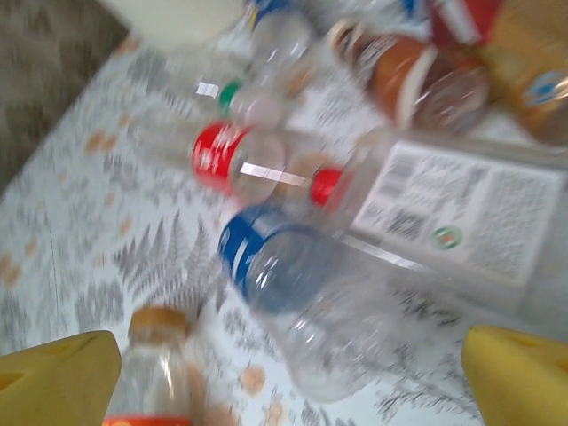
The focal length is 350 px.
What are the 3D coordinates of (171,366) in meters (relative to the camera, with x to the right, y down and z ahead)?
(-0.089, 0.118, 0.266)

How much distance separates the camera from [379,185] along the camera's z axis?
0.653 ft

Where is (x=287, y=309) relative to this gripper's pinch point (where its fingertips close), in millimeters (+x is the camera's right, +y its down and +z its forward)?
(-1, 27, 133)

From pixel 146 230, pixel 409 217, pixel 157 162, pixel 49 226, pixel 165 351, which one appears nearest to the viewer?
pixel 409 217

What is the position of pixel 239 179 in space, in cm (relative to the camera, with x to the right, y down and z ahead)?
(-3.6, -2.5, 26.3)

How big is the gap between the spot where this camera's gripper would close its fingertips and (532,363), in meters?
0.054

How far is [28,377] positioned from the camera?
0.066m

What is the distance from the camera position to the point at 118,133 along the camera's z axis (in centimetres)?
46.8

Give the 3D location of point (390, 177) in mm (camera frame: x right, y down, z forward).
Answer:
(60, -20, 198)

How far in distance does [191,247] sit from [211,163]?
0.090 m

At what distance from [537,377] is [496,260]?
0.329 feet

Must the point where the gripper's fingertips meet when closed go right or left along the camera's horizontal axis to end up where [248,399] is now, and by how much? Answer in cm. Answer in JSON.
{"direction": "left", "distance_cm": 2.6}

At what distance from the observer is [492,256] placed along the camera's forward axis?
15.8 cm

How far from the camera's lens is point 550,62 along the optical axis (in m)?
0.178

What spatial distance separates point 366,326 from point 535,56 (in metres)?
0.180

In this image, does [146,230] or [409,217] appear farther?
[146,230]

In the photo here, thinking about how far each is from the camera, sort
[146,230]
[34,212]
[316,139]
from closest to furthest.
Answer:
[316,139] < [146,230] < [34,212]

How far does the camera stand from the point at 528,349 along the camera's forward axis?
0.245 feet

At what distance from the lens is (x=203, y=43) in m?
0.469

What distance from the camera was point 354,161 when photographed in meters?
0.263

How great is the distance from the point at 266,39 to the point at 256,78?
0.191ft

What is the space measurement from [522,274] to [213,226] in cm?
23.6

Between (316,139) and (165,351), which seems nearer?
(165,351)

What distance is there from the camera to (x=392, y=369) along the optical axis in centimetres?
20.0

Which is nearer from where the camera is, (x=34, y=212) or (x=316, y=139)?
(x=316, y=139)

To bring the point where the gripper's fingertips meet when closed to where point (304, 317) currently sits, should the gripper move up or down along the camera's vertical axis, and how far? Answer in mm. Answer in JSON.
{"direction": "down", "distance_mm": 36}

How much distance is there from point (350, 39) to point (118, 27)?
1.853 feet
